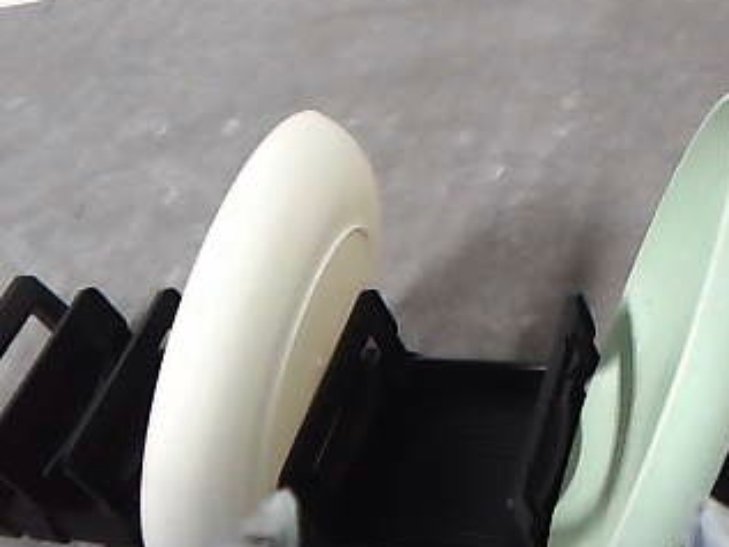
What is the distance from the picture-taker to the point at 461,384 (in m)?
0.504

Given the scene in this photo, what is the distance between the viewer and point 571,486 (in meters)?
0.430

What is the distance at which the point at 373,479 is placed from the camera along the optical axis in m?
0.490

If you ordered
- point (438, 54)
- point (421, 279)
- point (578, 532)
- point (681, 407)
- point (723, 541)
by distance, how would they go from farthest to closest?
point (438, 54), point (421, 279), point (578, 532), point (681, 407), point (723, 541)

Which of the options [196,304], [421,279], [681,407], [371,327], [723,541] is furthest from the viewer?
[421,279]

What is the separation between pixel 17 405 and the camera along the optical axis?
21.21 inches

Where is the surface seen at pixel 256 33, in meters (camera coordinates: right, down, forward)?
(-0.082, -0.186, 0.835)

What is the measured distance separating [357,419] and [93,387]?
0.563 ft

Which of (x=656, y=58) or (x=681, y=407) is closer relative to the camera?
(x=681, y=407)

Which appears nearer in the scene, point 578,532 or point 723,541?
point 723,541

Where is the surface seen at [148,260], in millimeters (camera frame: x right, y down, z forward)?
(-138, -7, 693)

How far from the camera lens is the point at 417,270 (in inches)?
23.03

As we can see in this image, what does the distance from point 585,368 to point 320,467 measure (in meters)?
0.123

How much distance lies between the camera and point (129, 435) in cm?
52.7

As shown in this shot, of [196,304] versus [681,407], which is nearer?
[681,407]

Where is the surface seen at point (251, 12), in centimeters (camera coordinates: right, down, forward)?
(-8.8, -20.8, 86.2)

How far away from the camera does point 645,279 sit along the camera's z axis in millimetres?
436

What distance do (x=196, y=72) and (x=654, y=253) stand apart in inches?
19.56

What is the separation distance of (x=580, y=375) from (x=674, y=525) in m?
0.160

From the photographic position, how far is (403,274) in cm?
58.7

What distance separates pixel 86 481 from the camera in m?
0.493

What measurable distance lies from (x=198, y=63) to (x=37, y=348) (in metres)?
0.280

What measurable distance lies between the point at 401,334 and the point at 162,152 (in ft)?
0.971
